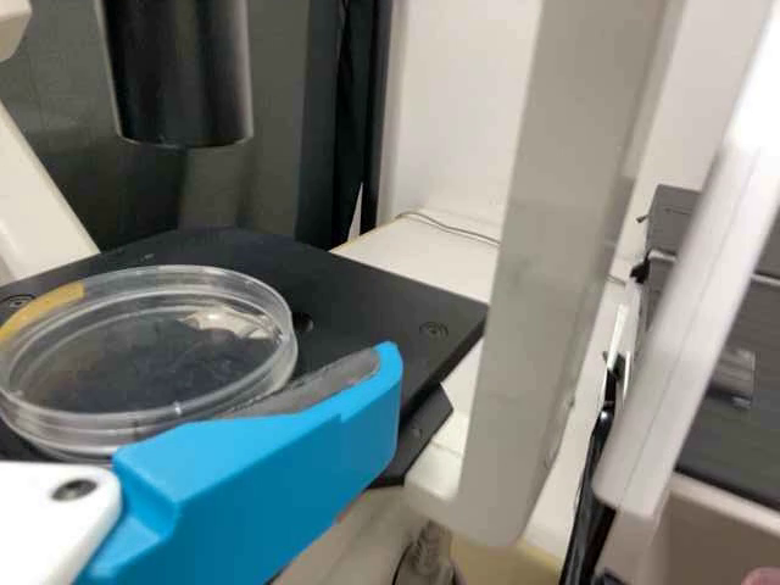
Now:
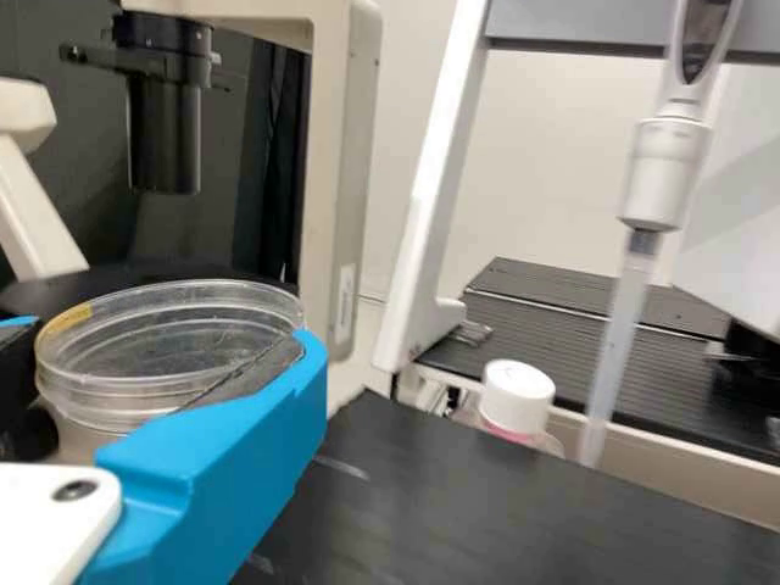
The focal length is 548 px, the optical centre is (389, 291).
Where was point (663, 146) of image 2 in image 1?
out of view
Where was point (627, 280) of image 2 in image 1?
out of view
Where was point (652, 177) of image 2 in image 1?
out of view
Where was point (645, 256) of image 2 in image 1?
out of view
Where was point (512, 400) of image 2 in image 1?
out of view
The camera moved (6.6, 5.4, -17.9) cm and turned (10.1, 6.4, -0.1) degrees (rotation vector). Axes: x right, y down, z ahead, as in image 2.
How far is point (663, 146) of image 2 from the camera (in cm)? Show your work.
Same point in image 1: out of view, so can't triangulate
Estimated depth ≈ 30.0 cm
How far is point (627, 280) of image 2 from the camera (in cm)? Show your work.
Same point in image 1: out of view, so can't triangulate
Estimated depth ≈ 32.1 cm
